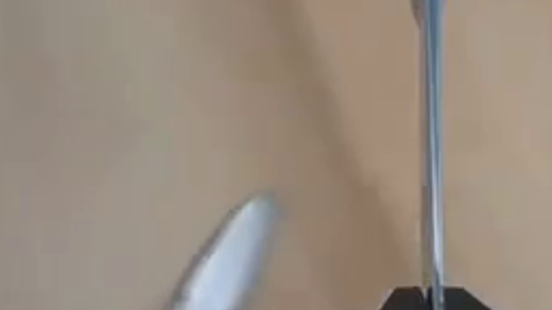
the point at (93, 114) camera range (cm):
18.5
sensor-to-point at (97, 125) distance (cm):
18.4
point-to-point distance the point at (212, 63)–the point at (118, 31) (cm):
2.5
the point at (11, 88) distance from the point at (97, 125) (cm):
2.2
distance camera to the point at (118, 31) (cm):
19.1
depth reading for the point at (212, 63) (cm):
19.1
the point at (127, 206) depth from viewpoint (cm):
18.0
